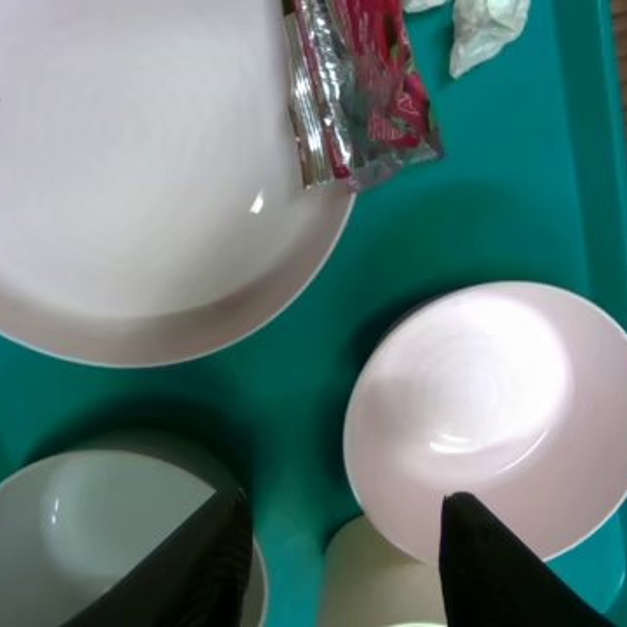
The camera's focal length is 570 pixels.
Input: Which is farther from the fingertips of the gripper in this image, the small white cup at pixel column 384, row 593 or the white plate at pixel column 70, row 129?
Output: The white plate
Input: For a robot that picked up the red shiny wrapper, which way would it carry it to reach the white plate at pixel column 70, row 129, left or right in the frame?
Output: Left
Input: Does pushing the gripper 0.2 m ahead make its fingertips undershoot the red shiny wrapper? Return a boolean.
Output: False
